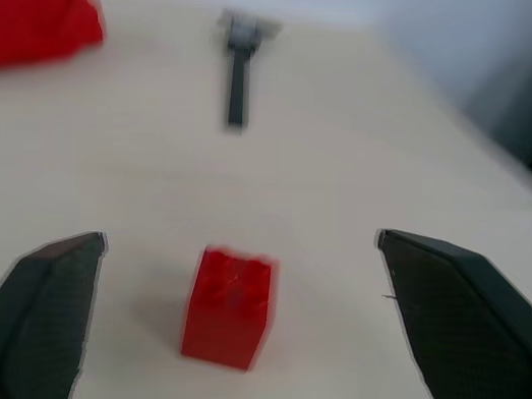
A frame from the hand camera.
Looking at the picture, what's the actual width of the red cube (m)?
0.029 meters
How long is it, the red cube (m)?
0.044 meters
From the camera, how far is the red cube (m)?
0.143 meters
